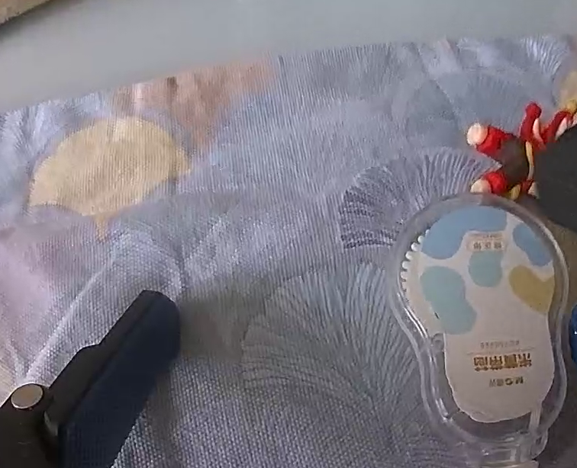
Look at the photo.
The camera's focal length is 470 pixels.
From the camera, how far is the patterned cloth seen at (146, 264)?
12.8 cm
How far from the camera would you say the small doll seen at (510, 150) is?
12.4 cm
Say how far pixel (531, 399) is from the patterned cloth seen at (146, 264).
10.4 cm
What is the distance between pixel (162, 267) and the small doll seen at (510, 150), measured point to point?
10.5 cm
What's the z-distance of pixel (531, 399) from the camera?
9.3 cm
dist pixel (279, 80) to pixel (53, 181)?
8.7 cm
